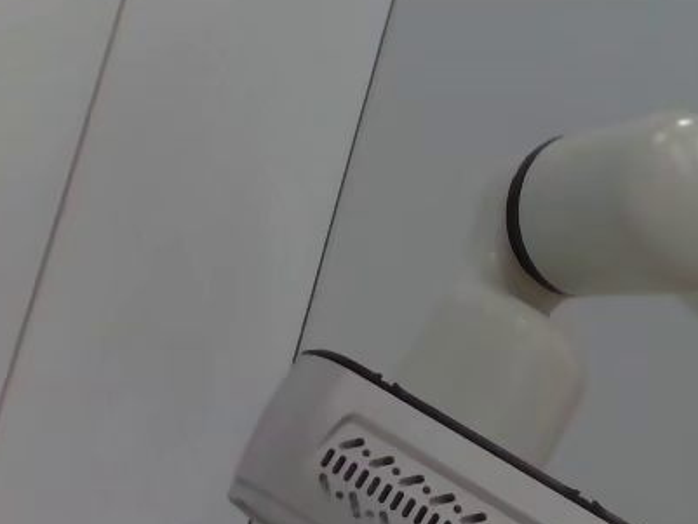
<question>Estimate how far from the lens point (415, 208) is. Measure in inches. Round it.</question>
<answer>The depth is 37 in.</answer>
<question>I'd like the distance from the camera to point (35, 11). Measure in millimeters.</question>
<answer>Close to 540 mm.</answer>
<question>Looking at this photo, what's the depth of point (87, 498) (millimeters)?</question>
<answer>It's about 661 mm away.</answer>
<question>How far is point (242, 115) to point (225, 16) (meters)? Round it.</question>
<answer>~0.07 m</answer>
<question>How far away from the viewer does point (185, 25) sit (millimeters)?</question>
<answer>About 666 mm from the camera.</answer>
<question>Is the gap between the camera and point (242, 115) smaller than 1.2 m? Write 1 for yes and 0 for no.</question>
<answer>1</answer>
